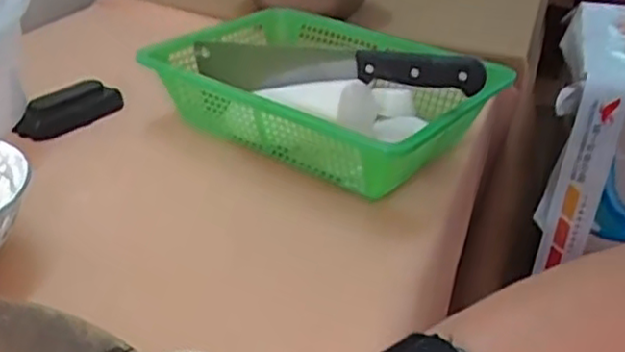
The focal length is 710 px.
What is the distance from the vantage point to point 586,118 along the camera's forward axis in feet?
2.446

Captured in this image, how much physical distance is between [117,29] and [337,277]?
651 mm

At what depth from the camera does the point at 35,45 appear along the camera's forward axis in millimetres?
1122

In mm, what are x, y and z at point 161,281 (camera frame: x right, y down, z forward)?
(-128, 89, 602)

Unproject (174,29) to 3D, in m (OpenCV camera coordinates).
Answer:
(-0.197, -0.209, 1.019)

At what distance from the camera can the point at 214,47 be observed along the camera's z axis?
71.0 centimetres

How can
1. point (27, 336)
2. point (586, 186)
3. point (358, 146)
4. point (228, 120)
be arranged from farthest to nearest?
point (586, 186) → point (228, 120) → point (358, 146) → point (27, 336)

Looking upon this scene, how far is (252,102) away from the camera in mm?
615

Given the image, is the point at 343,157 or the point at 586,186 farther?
the point at 586,186

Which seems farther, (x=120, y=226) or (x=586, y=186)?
(x=586, y=186)

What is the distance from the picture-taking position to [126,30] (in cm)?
106.3

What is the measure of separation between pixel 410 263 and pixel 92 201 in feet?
0.867

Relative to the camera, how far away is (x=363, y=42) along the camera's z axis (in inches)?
30.39

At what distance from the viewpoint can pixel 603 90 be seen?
730 mm

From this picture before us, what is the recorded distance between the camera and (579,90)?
0.770 meters

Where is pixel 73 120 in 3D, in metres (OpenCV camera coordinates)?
(-0.237, -0.055, 0.708)

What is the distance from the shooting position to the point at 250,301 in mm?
604

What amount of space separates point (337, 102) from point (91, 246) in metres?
0.243

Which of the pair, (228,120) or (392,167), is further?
(228,120)

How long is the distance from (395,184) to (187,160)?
19.0 centimetres

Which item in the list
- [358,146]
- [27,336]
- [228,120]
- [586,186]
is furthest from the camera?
[586,186]

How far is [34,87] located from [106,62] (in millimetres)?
144

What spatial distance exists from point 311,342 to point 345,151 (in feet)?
0.569
